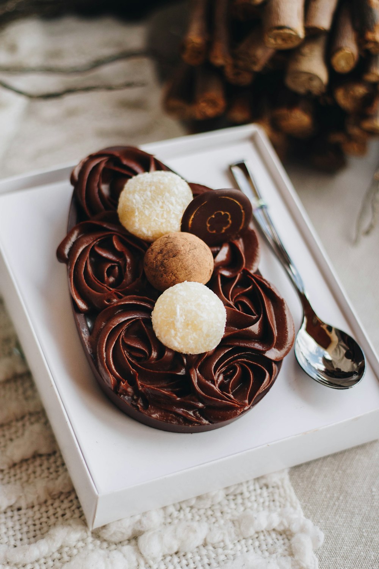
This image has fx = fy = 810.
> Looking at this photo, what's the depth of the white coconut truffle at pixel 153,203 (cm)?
34.6 centimetres
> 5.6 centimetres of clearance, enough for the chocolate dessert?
no
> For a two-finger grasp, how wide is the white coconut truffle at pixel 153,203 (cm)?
3.3 centimetres
